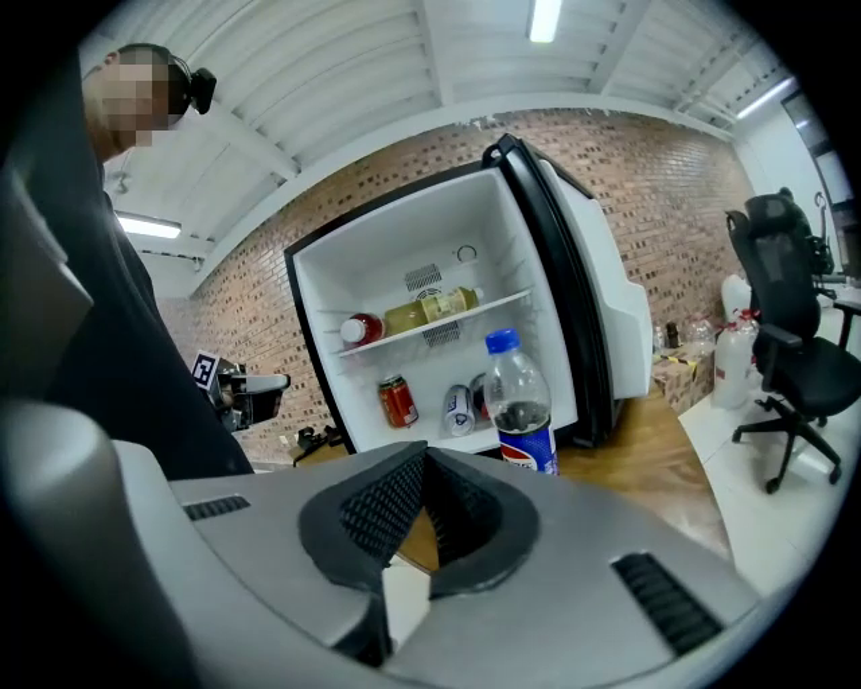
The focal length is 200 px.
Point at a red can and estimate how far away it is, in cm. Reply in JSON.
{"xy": [396, 399], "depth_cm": 45.2}
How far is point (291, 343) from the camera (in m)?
1.55
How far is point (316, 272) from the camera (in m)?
0.36
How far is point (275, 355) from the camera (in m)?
1.59
